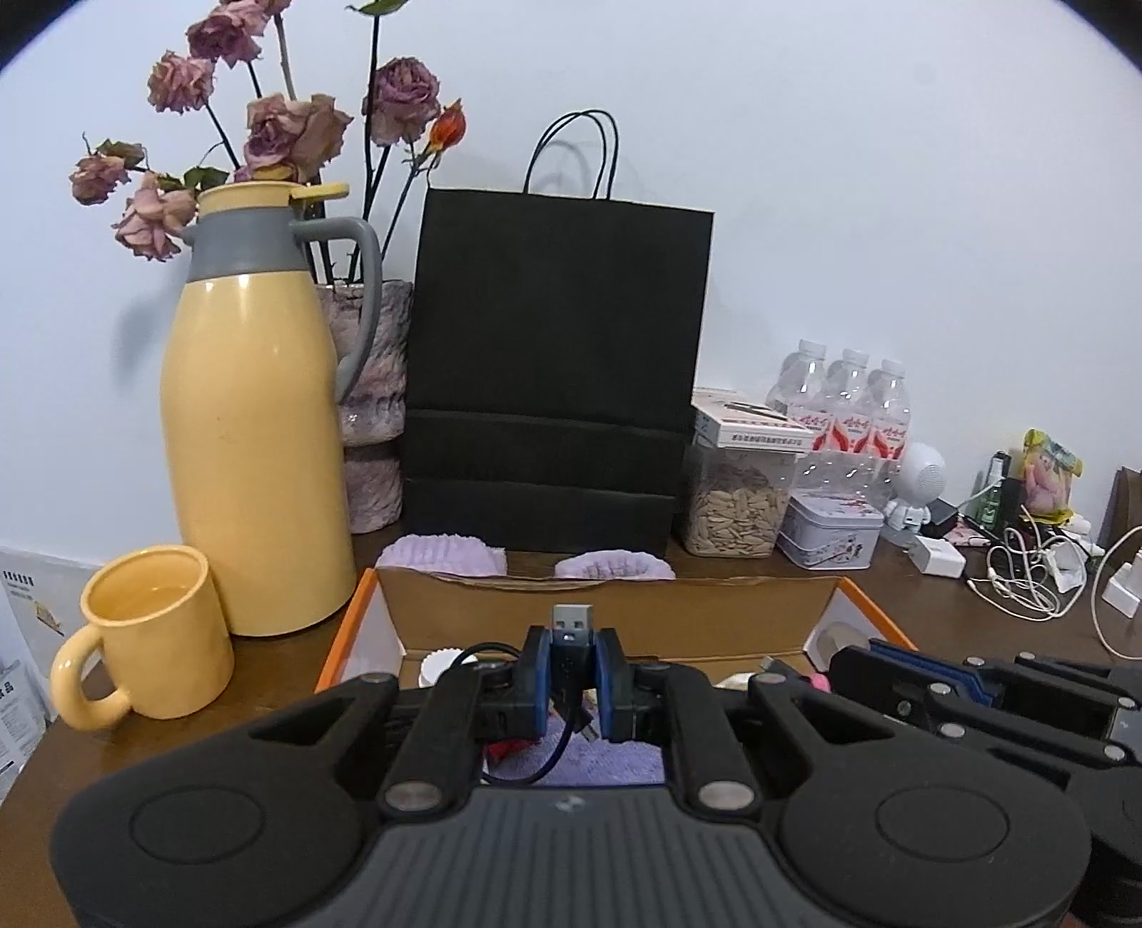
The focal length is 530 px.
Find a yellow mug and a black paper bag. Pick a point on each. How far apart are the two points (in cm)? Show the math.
Yellow mug: at (143, 642), depth ≈ 21.9 cm
Black paper bag: at (556, 372), depth ≈ 44.6 cm
Gap in the image plane ≈ 29.8 cm
Depth gap = 44.6 − 21.9 = 22.7 cm
Total distance = √(gap in the image plane² + depth gap²) = √(29.8² + 22.7²) = 37.5 cm
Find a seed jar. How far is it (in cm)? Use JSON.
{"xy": [739, 500], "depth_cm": 49.3}
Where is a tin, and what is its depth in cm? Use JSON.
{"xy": [828, 540], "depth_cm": 50.0}
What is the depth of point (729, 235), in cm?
50.0
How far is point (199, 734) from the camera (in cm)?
24.1
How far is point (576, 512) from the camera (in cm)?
49.2
